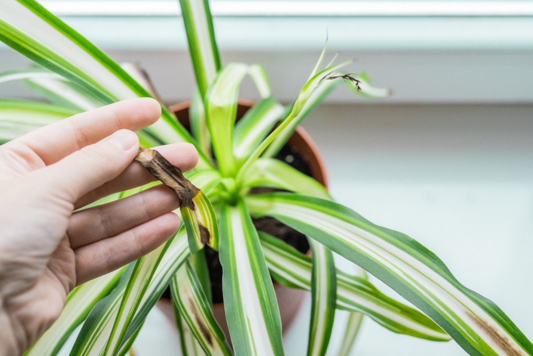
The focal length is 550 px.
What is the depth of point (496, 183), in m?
0.405
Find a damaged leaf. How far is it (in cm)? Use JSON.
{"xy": [188, 200], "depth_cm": 24.4}
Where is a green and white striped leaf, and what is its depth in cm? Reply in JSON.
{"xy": [350, 291], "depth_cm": 29.7}
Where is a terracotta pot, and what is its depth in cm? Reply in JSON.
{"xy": [318, 173], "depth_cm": 34.3}
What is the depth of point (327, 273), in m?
0.280
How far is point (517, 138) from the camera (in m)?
0.420
